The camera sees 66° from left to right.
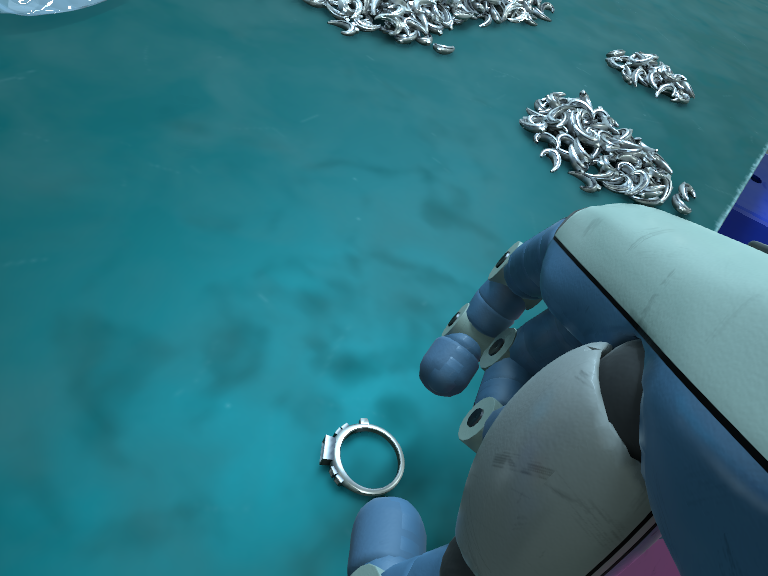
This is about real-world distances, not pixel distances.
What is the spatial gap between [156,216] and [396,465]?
122mm

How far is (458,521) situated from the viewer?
9.0 centimetres

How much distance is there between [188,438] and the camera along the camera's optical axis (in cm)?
16.3

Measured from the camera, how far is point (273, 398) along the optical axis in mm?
178

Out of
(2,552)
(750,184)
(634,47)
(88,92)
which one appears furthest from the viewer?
(750,184)

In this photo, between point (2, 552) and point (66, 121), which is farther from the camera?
point (66, 121)

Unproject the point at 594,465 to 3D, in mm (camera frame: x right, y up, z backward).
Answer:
(26, -22, -71)

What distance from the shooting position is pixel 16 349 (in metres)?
0.166

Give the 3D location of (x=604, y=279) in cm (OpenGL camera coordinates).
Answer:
(3.3, 0.1, -8.9)

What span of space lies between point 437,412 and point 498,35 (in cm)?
30.3

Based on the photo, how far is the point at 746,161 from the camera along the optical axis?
0.381m

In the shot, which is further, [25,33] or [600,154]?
[600,154]

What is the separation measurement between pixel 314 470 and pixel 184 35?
0.756 feet

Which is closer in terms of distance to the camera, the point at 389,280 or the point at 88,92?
the point at 389,280

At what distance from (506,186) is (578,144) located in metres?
0.058

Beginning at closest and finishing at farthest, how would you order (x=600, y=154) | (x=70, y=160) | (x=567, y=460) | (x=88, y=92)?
(x=567, y=460) < (x=70, y=160) < (x=88, y=92) < (x=600, y=154)

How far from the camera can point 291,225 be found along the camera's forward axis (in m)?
0.228

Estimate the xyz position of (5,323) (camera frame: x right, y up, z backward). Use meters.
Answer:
(-0.109, -0.010, -0.170)

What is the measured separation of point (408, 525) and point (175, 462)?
0.236 feet

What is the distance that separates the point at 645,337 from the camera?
0.240 ft

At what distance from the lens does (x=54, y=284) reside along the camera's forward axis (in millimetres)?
183

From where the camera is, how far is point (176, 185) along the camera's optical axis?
224 millimetres

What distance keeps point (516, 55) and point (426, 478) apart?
307 mm
